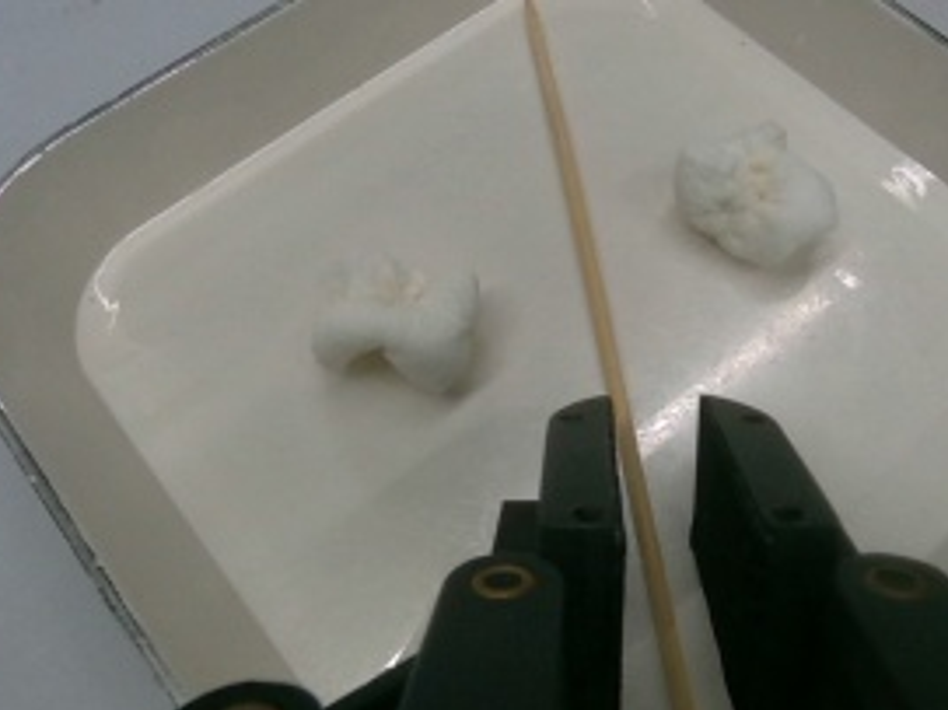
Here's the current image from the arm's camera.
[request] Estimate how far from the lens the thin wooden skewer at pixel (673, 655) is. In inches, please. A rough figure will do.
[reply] 4 in from the camera.
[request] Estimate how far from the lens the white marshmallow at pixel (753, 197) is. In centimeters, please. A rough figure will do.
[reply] I'd estimate 12 cm.
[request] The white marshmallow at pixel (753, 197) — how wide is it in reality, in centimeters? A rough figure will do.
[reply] The white marshmallow at pixel (753, 197): about 2 cm.
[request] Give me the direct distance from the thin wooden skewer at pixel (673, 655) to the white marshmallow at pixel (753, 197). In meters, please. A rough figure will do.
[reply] Around 0.07 m, point to point.
